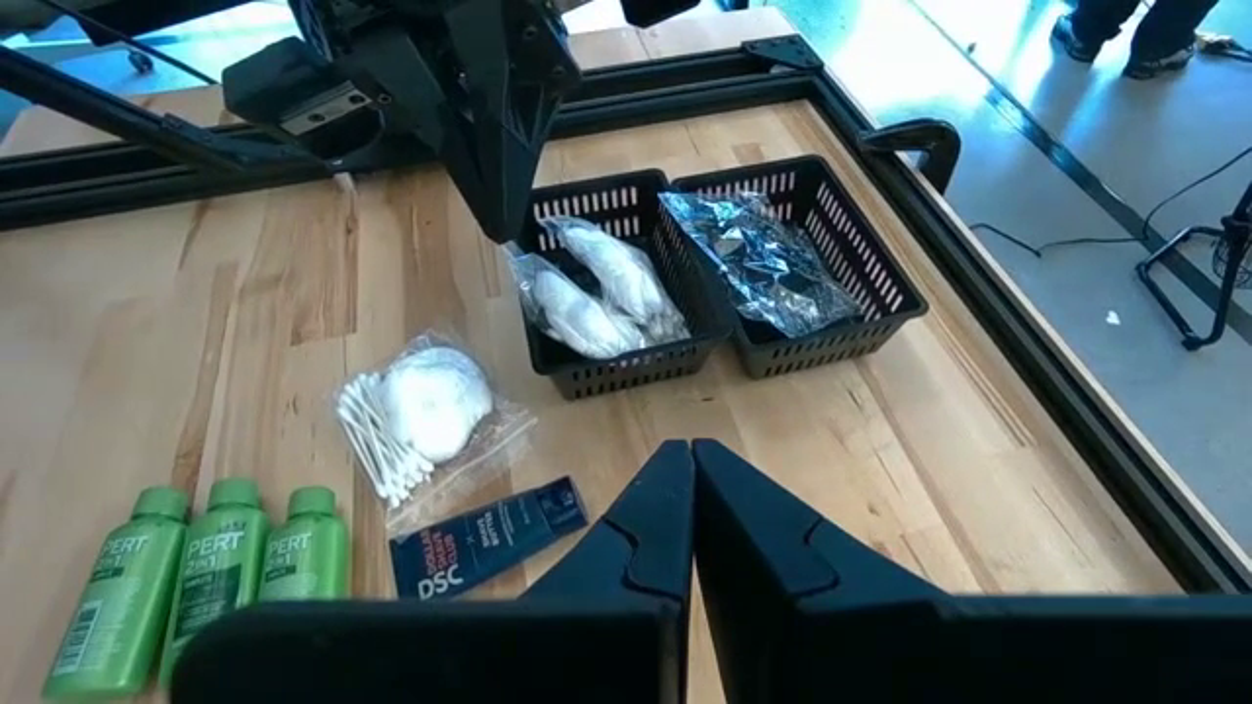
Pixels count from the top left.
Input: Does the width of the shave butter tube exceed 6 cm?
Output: no
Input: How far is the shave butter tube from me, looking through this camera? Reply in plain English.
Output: The distance between the lens and the shave butter tube is 32.0 cm.
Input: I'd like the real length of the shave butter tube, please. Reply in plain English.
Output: Tip to tip, the shave butter tube measures about 10.1 cm.
